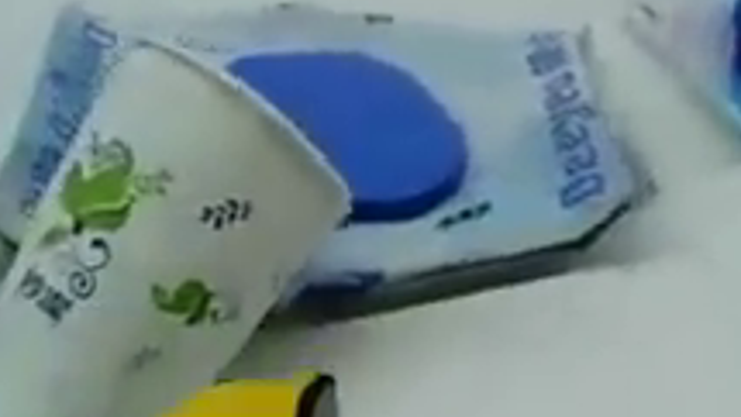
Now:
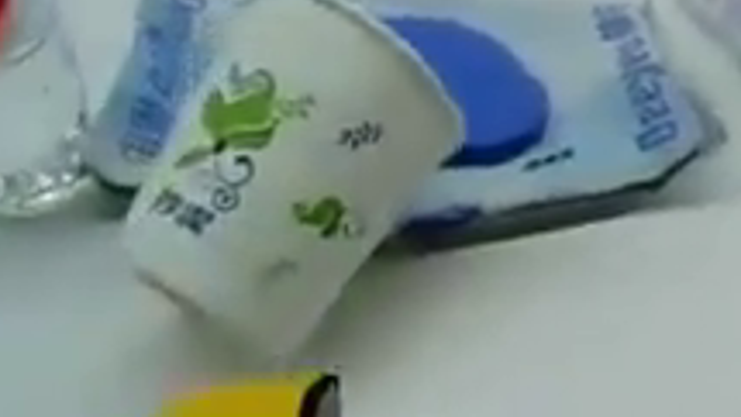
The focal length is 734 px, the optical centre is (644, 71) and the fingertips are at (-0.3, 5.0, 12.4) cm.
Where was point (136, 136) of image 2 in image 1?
[34, 191]
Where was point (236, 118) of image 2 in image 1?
[92, 196]
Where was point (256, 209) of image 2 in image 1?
[113, 295]
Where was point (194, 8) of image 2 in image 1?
[105, 45]
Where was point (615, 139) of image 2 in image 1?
[537, 192]
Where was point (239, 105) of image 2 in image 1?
[97, 180]
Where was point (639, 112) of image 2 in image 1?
[564, 160]
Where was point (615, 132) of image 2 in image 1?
[537, 184]
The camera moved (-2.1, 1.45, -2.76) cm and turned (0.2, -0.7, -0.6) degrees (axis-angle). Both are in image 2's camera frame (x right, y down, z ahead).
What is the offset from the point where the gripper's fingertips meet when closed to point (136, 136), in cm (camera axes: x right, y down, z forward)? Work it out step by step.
In image 1: (34, 191)
Lens distortion: too large to triangulate
Estimated depth ~ 20.1 cm
Right of the camera ~ -17.0 cm
Down from the camera ~ 2.1 cm
Offset = (right, down, depth) - fingertips = (-17.0, 2.1, 20.1) - (-0.3, 5.0, 12.4) = (-16.7, -2.9, 7.7) cm
Is that point where the fingertips would close? no
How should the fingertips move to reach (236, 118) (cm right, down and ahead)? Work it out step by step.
In image 1: (92, 196)
Lens distortion: too large to triangulate
Estimated depth ~ 15.1 cm
Right of the camera ~ -9.5 cm
Down from the camera ~ 1.1 cm
Offset = (right, down, depth) - fingertips = (-9.5, 1.1, 15.1) - (-0.3, 5.0, 12.4) = (-9.2, -3.9, 2.7) cm
Is that point where the fingertips would close? no
